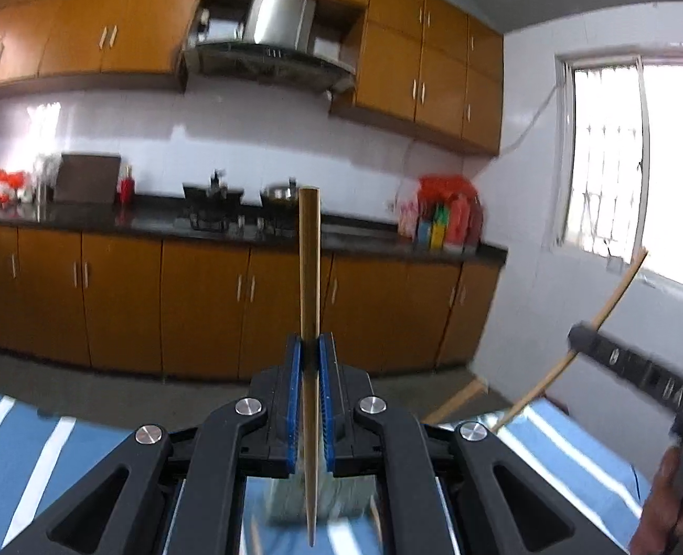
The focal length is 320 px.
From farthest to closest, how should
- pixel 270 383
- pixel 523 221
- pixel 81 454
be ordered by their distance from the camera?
pixel 523 221, pixel 81 454, pixel 270 383

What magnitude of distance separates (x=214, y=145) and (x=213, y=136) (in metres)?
0.053

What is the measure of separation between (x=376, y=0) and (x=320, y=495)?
210.1cm

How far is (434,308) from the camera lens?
70.81 inches

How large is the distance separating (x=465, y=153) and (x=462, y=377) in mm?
1582

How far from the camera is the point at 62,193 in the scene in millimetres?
1276

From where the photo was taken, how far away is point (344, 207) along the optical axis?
202.6 centimetres

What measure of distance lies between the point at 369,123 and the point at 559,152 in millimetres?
1223

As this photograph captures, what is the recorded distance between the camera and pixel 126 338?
1220 mm

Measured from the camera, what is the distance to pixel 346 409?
0.261 ft

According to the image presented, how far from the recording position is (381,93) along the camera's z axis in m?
1.531

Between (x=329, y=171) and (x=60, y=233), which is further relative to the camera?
(x=329, y=171)

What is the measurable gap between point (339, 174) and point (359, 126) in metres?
0.350

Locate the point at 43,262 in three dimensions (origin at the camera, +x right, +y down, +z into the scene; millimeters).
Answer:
(-1287, -45, 965)

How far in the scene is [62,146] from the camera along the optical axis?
1249 millimetres

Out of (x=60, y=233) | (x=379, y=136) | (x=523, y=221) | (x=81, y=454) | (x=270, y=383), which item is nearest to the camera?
(x=270, y=383)

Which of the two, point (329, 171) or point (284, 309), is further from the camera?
point (329, 171)

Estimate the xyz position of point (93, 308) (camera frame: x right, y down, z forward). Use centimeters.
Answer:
(-108.3, 15.5, 112.1)

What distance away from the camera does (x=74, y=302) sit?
1.074 metres

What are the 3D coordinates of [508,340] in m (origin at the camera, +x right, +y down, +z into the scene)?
(1.066, 0.407, 1.841)

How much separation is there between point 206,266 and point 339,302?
0.641 metres

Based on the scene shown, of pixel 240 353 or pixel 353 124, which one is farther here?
pixel 353 124

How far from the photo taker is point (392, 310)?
5.547ft
